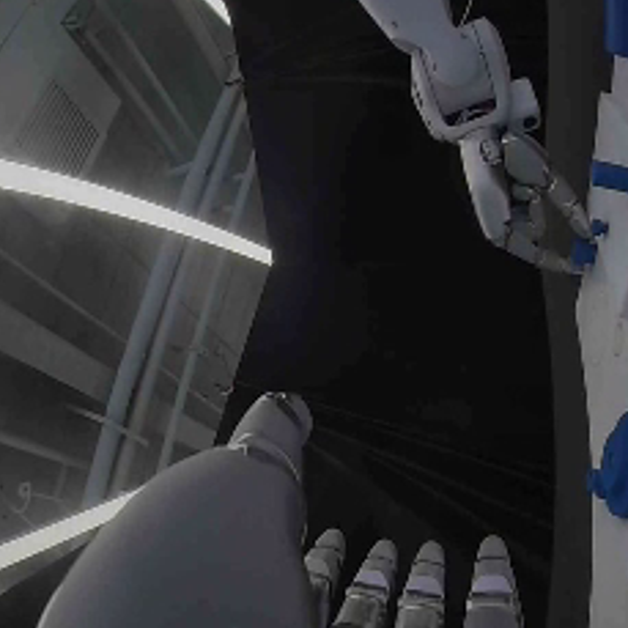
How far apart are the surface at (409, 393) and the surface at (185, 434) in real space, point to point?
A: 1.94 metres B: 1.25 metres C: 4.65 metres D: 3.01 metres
A: 1.94 metres

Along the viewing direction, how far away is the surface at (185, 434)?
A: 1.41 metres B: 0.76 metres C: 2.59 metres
C: 2.59 metres

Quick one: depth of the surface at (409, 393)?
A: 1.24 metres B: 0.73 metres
A: 1.24 metres

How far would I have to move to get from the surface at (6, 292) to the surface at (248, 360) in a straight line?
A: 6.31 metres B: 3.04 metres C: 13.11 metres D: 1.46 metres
D: 1.46 metres

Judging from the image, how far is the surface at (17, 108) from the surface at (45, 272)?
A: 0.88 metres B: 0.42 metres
A: 0.88 metres

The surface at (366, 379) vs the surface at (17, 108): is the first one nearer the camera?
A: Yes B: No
A: Yes

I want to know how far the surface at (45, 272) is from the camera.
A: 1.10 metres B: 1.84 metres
B: 1.84 metres

